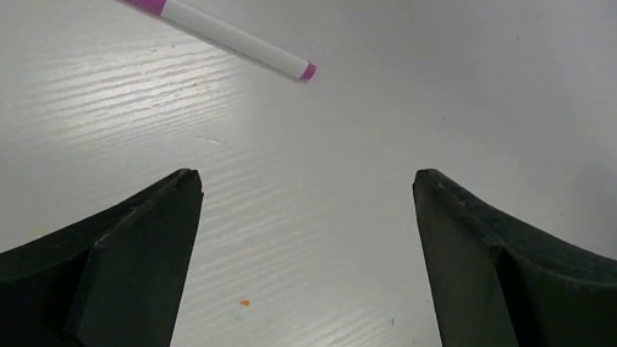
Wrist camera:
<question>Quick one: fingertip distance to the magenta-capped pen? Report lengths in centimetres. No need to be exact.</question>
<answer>15 centimetres</answer>
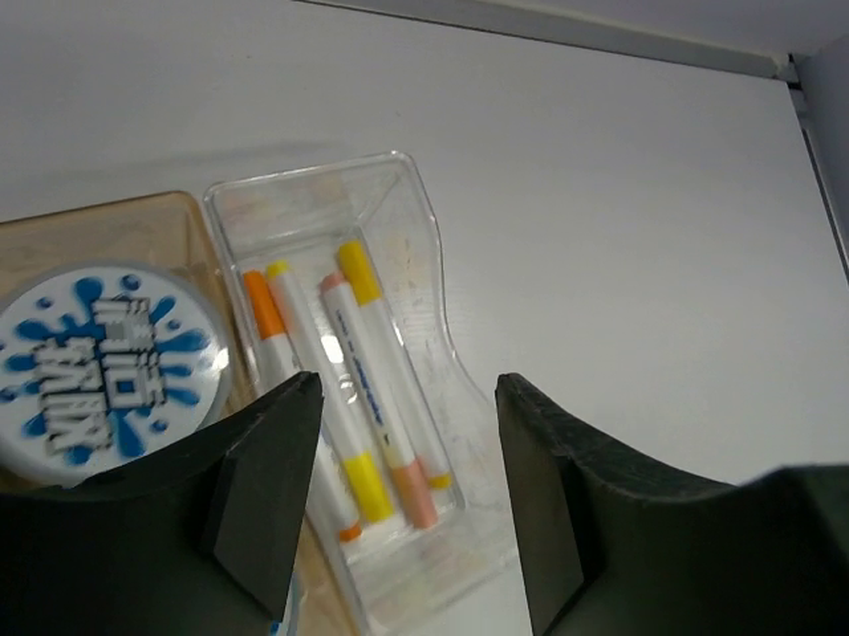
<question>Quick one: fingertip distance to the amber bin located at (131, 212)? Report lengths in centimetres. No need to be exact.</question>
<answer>10 centimetres</answer>
